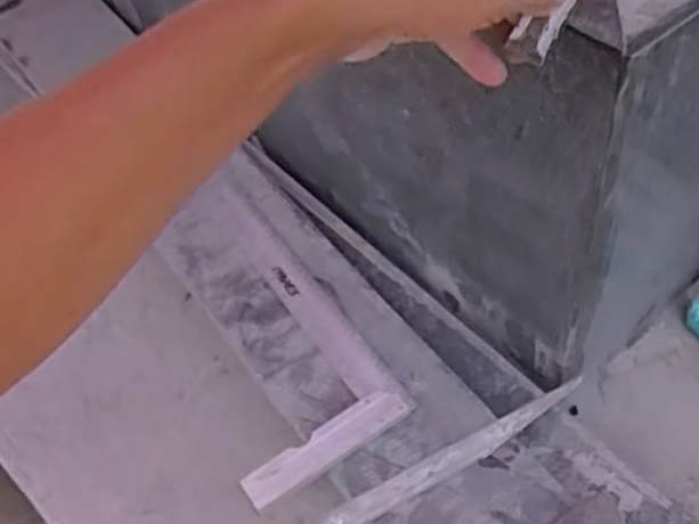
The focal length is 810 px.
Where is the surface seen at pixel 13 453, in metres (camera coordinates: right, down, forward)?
(-0.346, 0.200, 0.853)

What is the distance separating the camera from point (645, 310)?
823 millimetres

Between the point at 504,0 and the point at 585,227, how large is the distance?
0.289 m

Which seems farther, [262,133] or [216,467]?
[262,133]

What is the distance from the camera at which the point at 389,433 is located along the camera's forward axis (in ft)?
2.337

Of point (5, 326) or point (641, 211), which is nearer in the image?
point (5, 326)

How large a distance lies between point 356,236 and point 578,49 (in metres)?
0.430

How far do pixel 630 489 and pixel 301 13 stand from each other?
0.519 meters

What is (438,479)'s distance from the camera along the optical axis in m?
0.684

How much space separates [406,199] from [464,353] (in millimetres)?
169

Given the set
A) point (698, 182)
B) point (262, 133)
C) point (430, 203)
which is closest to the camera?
point (698, 182)

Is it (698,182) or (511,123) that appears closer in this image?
(511,123)

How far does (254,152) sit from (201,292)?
20.3 cm

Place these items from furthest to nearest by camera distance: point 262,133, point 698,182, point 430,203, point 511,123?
point 262,133, point 430,203, point 698,182, point 511,123

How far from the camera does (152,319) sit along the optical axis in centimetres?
93.6

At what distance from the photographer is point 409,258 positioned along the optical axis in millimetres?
882

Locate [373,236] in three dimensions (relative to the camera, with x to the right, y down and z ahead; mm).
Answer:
(28, -28, 925)

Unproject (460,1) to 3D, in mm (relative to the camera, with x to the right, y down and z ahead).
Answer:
(47, -108, 347)

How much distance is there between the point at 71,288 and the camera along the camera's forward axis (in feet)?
1.023

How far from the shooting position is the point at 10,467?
85.5 cm

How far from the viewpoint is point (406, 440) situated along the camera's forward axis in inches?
27.87

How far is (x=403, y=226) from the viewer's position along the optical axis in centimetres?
86.1

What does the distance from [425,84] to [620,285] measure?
0.256m
